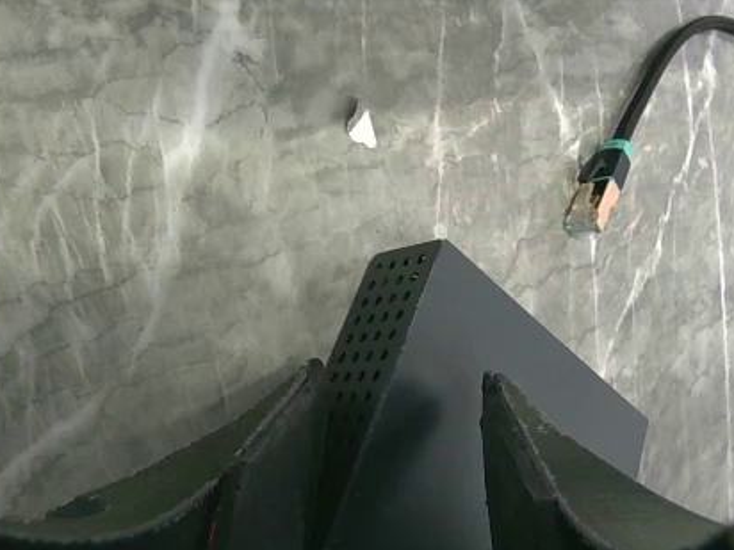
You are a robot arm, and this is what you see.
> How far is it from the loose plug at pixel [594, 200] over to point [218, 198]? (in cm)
~13.6 centimeters.
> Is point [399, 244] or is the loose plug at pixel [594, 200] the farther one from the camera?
The loose plug at pixel [594, 200].
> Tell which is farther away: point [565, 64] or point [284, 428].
Point [565, 64].
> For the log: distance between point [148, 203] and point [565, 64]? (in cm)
~16.7 centimeters.
